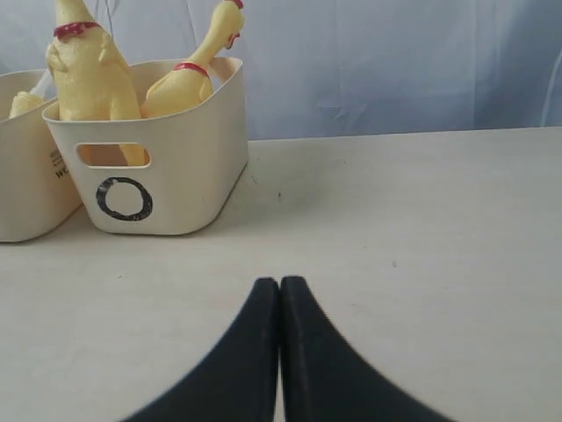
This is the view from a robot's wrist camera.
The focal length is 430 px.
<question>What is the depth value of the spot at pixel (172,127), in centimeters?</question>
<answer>Roughly 40.8 centimeters.</answer>
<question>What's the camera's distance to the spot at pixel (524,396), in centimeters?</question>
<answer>It's about 28.1 centimeters away.</answer>
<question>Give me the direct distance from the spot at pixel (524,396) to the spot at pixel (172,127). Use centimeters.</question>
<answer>I get 34.7 centimeters.</answer>
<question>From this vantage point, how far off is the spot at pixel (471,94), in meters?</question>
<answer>I'd say 0.726 meters.</answer>
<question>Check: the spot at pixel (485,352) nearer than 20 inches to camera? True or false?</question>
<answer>True</answer>
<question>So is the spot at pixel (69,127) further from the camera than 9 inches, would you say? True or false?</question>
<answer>True</answer>
